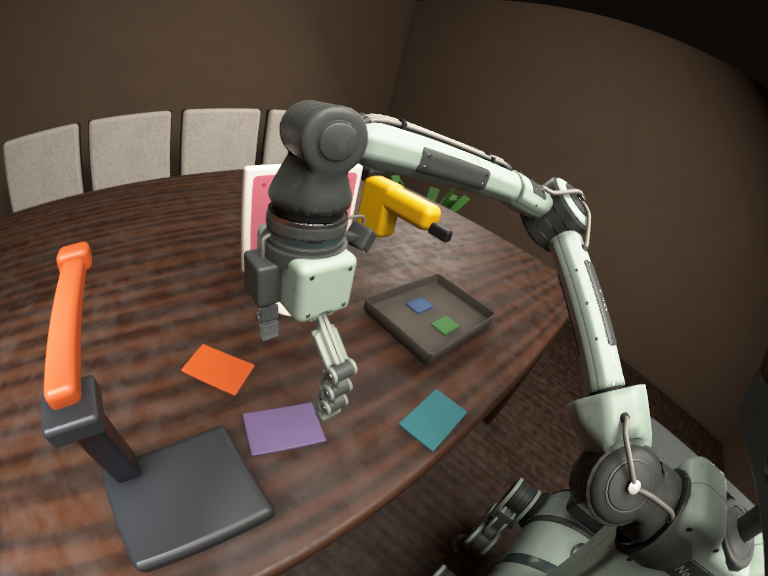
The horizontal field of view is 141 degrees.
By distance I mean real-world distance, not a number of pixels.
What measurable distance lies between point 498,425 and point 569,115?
2.335 m

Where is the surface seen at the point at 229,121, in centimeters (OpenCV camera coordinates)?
(-103.4, -111.5, 170.6)

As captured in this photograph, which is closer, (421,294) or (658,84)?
(421,294)

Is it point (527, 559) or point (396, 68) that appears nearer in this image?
point (527, 559)

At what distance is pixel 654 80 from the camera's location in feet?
4.303

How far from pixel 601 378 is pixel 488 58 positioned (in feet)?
10.068

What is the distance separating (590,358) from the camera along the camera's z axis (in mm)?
289

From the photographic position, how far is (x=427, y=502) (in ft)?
3.232

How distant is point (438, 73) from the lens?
266.5 centimetres

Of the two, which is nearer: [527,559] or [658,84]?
[527,559]

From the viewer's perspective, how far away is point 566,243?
342 mm

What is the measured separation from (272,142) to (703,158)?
319.5 centimetres

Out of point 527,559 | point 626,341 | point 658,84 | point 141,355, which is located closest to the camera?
point 141,355

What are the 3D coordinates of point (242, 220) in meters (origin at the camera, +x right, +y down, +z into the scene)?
(-0.215, -0.103, 0.433)

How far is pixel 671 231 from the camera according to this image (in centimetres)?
158.4

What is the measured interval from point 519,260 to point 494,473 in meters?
0.908

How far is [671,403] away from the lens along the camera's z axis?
5.506 feet

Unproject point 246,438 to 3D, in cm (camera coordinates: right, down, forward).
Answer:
(-17.5, 19.1, 33.9)

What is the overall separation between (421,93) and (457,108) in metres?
0.514

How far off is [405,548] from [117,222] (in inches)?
55.37

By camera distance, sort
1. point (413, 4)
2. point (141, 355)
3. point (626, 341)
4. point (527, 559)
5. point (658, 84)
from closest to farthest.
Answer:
1. point (141, 355)
2. point (527, 559)
3. point (658, 84)
4. point (626, 341)
5. point (413, 4)

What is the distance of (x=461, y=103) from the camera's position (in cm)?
260.6

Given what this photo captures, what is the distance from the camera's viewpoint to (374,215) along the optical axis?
2.269 ft
